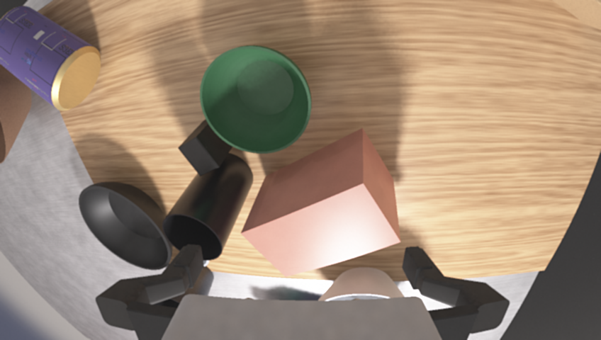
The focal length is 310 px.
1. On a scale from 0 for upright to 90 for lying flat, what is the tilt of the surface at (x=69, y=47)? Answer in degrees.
13
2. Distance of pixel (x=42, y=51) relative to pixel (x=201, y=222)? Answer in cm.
21.5
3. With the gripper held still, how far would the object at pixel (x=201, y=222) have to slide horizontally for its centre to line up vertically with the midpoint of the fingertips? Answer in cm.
10.4
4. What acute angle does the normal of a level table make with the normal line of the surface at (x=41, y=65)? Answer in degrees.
28
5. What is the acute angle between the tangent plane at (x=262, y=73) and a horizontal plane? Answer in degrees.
0
